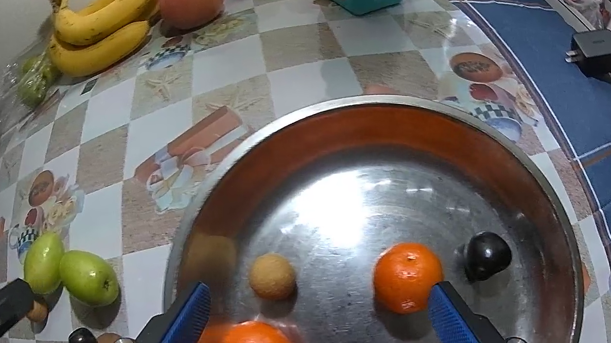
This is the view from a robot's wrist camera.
Is the little round brown fruit at column 270, row 276 narrow enough for gripper fingers that max out at 10 mm? Return JSON. Answer: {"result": false}
In camera terms, the target is the shiny metal bowl at column 338, row 182: what left/right, up/down and forward/back move should the little round brown fruit at column 270, row 276 make to get there? Measure in mm. Use signs: + is right and up and forward. Return JSON. Answer: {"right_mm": 37, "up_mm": 51, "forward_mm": 37}
From the camera's view, compared with the small round black fruit at column 487, row 254, is the shiny metal bowl at column 338, row 182 right or left? Return JSON. Answer: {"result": "left"}
In the image, to move the shiny metal bowl at column 338, row 182 to the small round black fruit at column 487, row 254, is the direction down or up? Return JSON. Answer: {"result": "down"}
